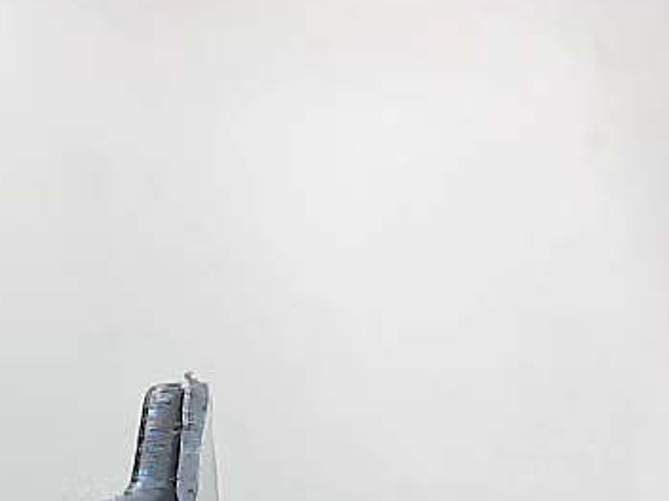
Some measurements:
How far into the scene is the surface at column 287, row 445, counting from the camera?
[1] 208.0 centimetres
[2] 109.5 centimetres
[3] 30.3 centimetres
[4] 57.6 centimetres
3
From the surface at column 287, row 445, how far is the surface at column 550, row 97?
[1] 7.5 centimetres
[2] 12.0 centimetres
2
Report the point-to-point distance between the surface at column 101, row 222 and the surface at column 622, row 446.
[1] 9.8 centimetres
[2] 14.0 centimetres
2
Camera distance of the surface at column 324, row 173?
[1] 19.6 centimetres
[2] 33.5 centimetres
2
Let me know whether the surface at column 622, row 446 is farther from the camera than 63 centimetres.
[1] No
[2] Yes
1
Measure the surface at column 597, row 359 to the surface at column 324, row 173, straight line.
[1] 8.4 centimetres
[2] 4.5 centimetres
1
